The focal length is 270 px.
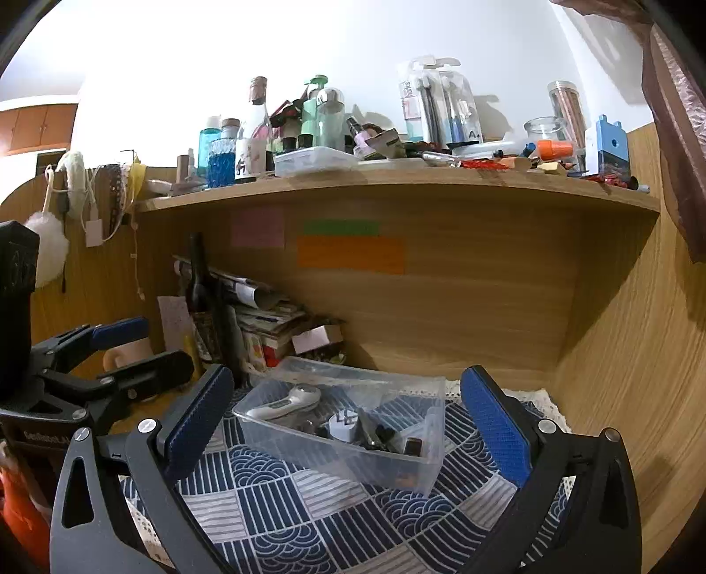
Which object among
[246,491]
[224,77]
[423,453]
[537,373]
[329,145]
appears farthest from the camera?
[224,77]

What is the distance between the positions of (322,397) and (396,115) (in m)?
0.498

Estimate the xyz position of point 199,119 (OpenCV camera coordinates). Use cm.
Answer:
(-39.0, -46.5, 54.0)

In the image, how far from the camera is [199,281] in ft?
1.350

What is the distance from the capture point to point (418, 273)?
44.9cm

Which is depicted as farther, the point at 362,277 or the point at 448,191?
the point at 362,277

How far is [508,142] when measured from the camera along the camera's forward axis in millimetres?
207

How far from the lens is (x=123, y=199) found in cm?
33.4

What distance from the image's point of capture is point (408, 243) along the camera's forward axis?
1.448 feet

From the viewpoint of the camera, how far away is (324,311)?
537 mm

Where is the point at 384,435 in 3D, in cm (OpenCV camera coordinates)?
(5.3, 19.4, 33.8)

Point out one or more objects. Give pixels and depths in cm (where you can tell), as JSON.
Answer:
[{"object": "blue-and-white patterned cloth", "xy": [283, 526]}, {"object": "white plug adapter", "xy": [342, 425], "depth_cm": 34.2}, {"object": "wooden shelf", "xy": [397, 186], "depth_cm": 24.1}, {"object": "clear plastic box", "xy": [424, 468]}, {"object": "dark wine bottle", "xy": [203, 287], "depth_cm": 41.3}]

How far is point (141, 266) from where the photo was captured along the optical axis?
16.55 inches

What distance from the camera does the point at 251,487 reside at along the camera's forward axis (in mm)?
259

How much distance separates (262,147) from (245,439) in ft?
1.266

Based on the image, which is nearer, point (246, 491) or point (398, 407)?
point (246, 491)

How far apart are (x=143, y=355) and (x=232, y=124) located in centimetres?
42.1

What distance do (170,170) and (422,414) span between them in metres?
0.671
